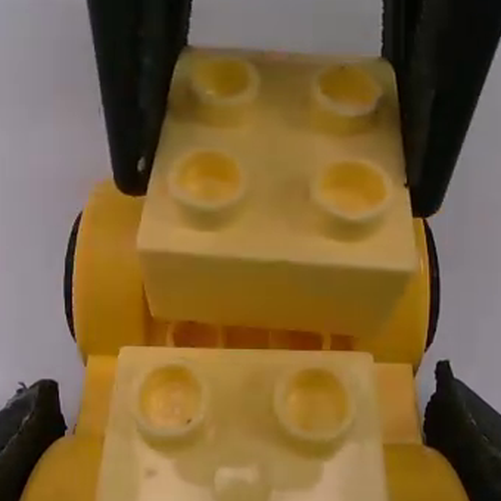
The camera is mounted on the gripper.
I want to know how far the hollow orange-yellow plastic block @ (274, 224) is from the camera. 2.7 in
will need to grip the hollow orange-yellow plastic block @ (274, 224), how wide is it 1.2 in
